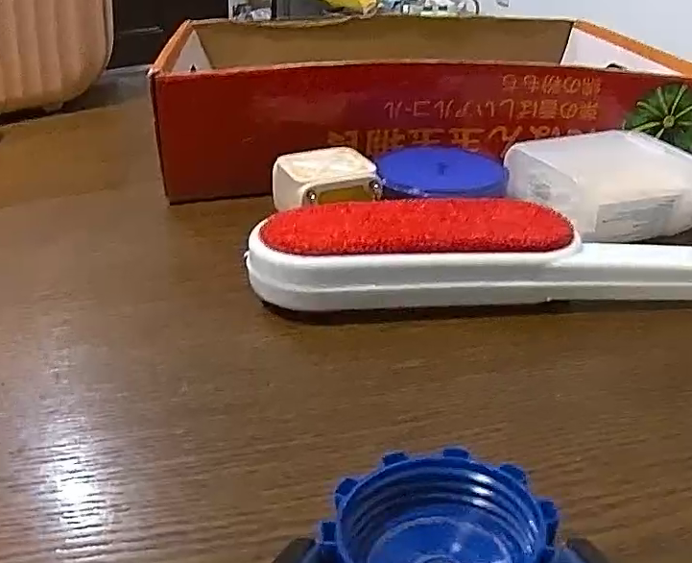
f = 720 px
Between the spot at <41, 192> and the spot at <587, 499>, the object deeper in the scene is the spot at <41, 192>.
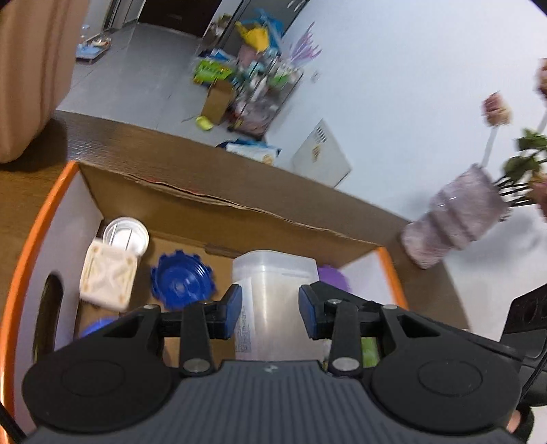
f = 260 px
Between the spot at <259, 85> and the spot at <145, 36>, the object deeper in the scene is the spot at <145, 36>.
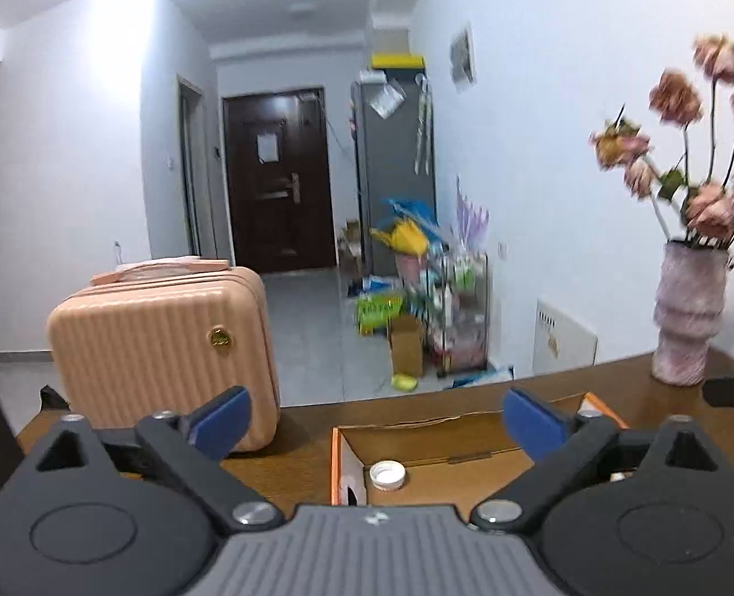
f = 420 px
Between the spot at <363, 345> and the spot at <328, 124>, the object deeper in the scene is the spot at <328, 124>.
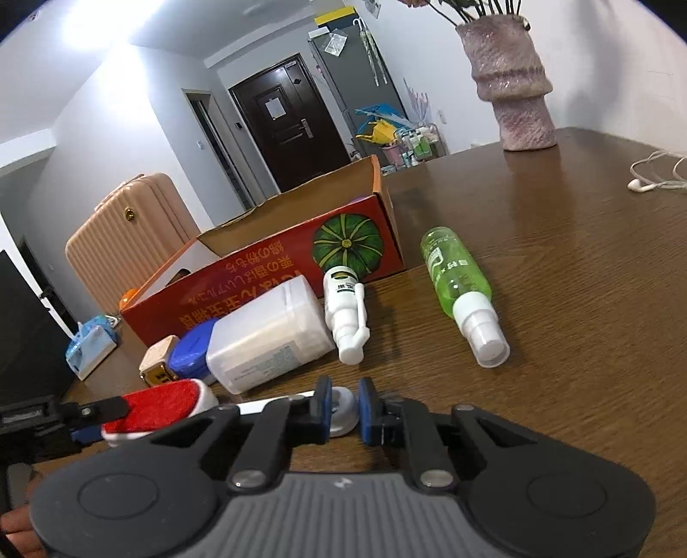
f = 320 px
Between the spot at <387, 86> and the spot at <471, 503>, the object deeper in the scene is the spot at <387, 86>.
